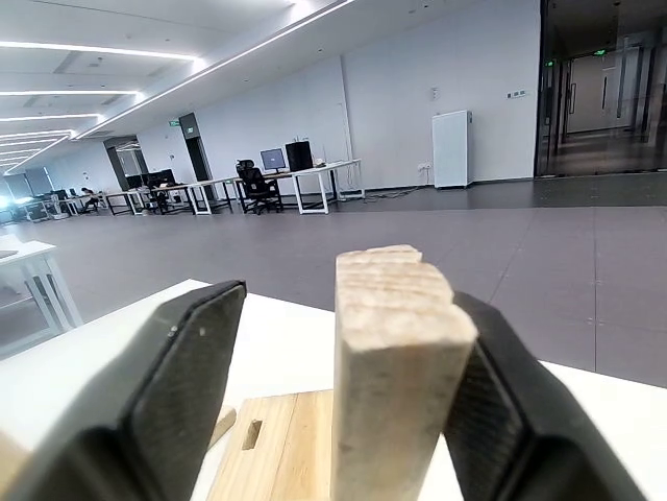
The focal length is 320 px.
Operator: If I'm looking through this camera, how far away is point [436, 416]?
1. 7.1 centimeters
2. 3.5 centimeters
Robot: 1
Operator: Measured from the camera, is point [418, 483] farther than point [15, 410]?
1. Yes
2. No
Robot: 2
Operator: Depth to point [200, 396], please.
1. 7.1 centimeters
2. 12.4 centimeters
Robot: 1
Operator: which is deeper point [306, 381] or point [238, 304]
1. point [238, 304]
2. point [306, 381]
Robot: 2
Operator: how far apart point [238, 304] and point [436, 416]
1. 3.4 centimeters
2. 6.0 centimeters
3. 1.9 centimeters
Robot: 2
